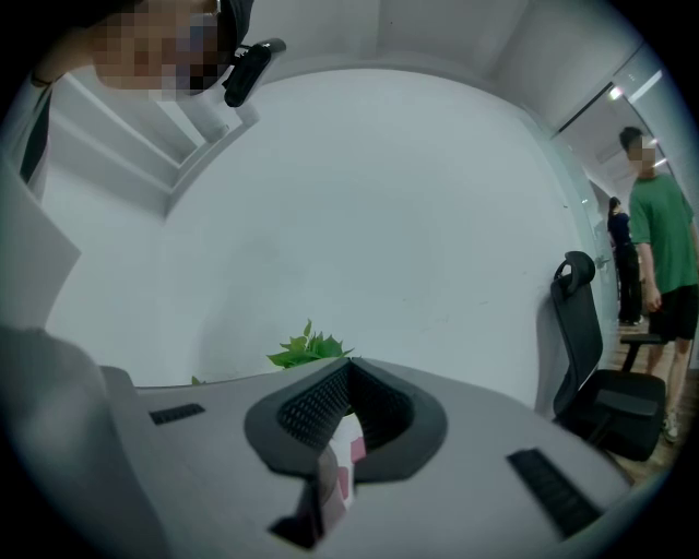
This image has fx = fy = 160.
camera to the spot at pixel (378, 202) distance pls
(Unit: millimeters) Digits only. 511
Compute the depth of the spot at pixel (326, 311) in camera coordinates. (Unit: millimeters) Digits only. 467
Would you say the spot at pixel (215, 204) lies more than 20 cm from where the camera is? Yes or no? yes
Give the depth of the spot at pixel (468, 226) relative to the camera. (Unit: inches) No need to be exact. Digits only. 20
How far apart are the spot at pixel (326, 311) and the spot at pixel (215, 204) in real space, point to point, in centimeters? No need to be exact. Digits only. 60
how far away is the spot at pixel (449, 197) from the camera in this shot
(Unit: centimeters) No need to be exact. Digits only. 52
